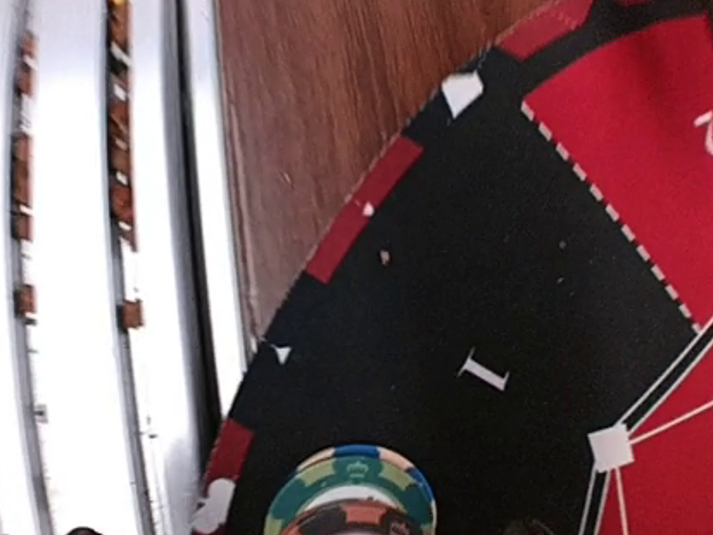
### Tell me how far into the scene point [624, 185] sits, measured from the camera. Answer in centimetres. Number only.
16.0

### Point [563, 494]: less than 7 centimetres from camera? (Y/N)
N

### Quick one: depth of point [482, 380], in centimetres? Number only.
14.8

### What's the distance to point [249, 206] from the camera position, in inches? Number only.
5.9

